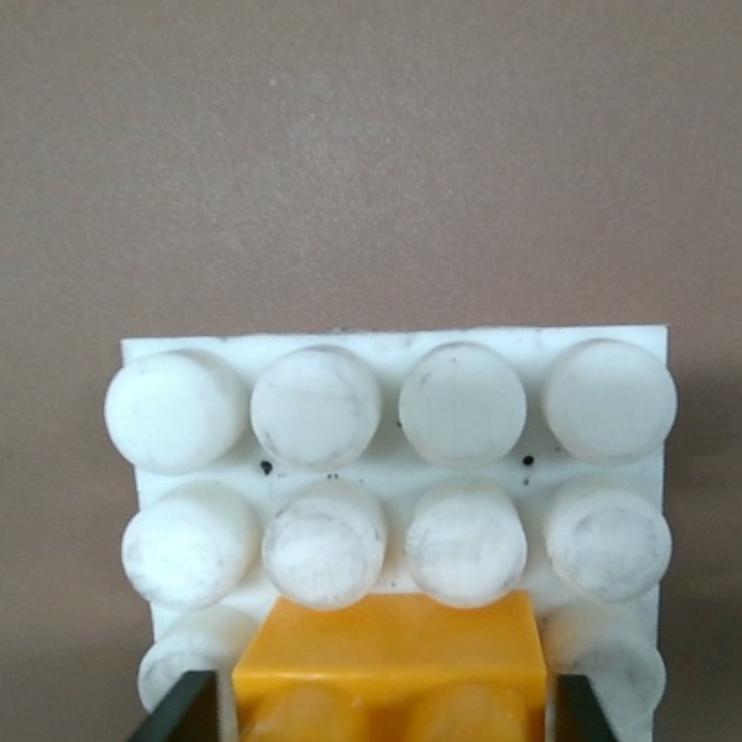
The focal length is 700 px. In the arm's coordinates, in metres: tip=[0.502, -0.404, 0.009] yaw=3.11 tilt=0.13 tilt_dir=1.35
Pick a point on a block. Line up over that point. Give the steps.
Block: pixel (392, 646)
Where the gripper would land: (387, 698)
Error right in the picture ≈ 0.003 m
Error up in the picture ≈ 0.022 m
Picture right, in the arm's axes = (cos(yaw), sin(yaw)) = (cos(3.11), sin(3.11)) = (-1.000, 0.032)
Picture up, in the arm's axes = (-sin(yaw), cos(yaw)) = (-0.032, -1.000)
Move = error right × picture right + error up × picture up = 0.003 × (-1.000, 0.032) + 0.022 × (-0.032, -1.000) = (-0.004, -0.022) m
New position = tip + move = (0.502, -0.404) + (-0.004, -0.022) = (0.498, -0.426) m
Distance to move = √((-0.004)² + (-0.022)²) = 0.022 m
Lined up before the move (within 0.02 m)? 0.022 ≥ 0.02, so no
